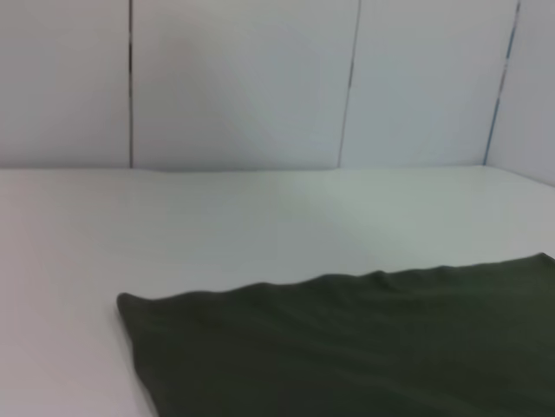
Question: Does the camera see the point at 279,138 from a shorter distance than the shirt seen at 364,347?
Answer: No.

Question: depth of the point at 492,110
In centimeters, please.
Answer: About 109.1 centimeters.

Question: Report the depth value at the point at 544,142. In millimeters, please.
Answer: About 1028 millimeters.

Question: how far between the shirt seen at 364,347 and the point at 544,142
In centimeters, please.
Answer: About 79.0 centimeters.

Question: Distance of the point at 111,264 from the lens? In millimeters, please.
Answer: About 527 millimeters.

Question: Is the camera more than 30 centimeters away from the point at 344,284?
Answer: Yes.

